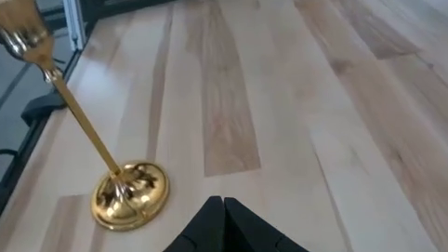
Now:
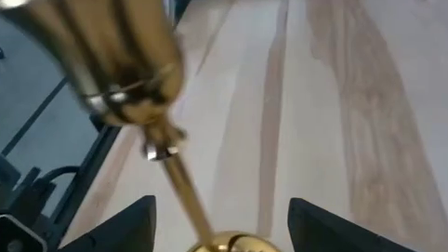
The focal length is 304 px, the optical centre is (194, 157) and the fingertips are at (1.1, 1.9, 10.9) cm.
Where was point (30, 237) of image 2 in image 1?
out of view
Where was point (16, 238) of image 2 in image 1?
out of view
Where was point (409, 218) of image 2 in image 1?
[234, 133]
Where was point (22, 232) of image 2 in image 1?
out of view
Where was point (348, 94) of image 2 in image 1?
[207, 72]
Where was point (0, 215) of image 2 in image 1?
out of view
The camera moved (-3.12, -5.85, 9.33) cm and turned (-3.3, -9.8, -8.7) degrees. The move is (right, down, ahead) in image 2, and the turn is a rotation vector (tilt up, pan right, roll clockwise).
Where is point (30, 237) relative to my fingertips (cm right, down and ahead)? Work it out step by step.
Same point in image 1: out of view, so can't triangulate
Depth ≈ 18.3 cm
Right of the camera ≈ -10.0 cm
Down from the camera ≈ 4.9 cm
From the fingertips = (right, down, depth) − fingertips = (-10.0, 4.9, 18.3) − (1.1, 1.9, 10.9) = (-11.1, 3.0, 7.4) cm
Is that point where the fingertips would close? no
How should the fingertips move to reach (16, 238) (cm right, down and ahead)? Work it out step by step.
Same point in image 1: out of view, so can't triangulate
Depth ≈ 17.4 cm
Right of the camera = (x − centre x) × depth / focal length = (16 − 194) × 17.4 / 304 = -10.2 cm
Down from the camera = (y − centre y) × depth / focal length = (238 − 157) × 17.4 / 304 = 4.6 cm
From the fingertips = (right, down, depth) − fingertips = (-10.2, 4.6, 17.4) − (1.1, 1.9, 10.9) = (-11.3, 2.7, 6.5) cm
Is that point where the fingertips would close? no
